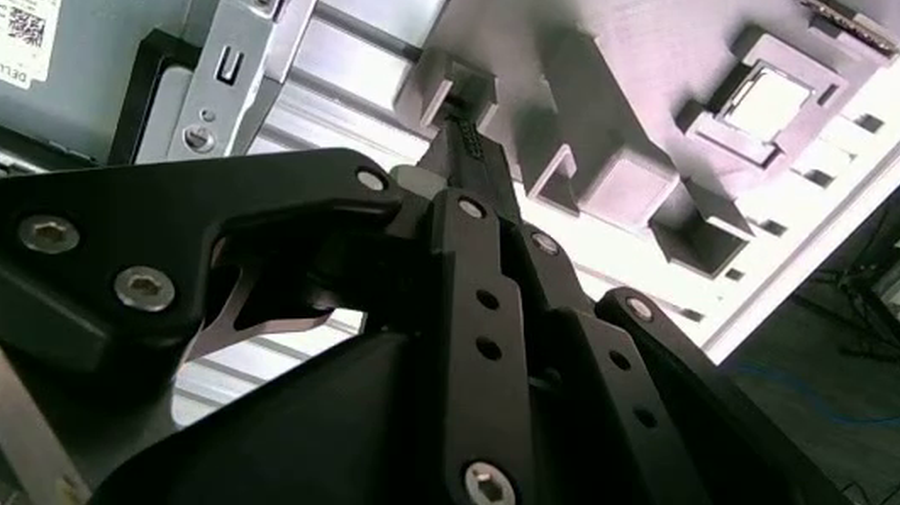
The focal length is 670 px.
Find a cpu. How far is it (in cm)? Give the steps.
Position in the image: (766, 104)
Endpoints: (748, 132), (782, 75)
Span in the image = √((782 - 748)² + (132 - 75)²) = 66 px
Actual span ≈ 3.3 cm
Distance = focal length × actual span / span in the image = 670 × 3.3 / 66 = 33.5 cm
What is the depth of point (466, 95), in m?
0.36
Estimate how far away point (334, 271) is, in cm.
11.4
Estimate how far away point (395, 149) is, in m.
0.40
